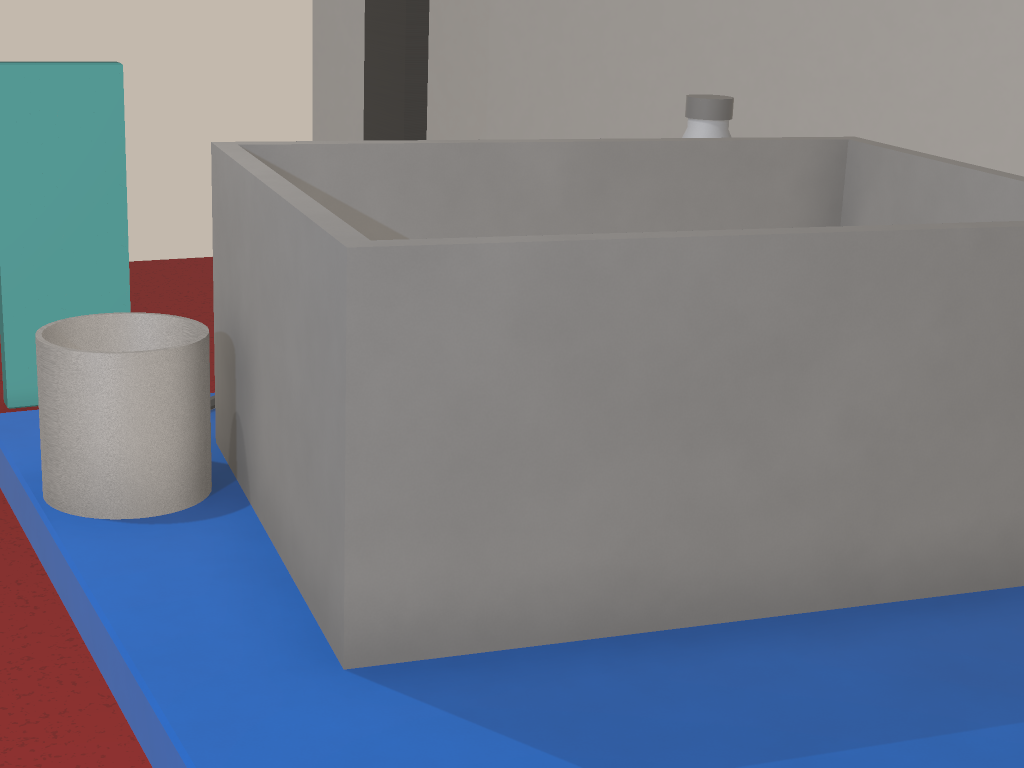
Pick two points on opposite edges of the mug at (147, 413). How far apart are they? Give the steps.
Real span: about 8.3 cm
Endpoints: (39, 419), (210, 411)
Span in pixels = sqrt((210 - 39)^2 + (419 - 411)^2) = 171 px
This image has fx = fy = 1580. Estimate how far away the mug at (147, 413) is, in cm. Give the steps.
Distance from the camera = focal length * real span / span in pixels = 1580 * 8.3 / 171 = 76.7 cm
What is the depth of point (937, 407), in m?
0.691
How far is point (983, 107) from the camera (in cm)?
418.7
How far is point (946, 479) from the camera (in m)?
0.704
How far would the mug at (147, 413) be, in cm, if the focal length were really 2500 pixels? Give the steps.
Distance from the camera = focal length * real span / span in pixels = 2500 * 8.3 / 171 = 121.3 cm
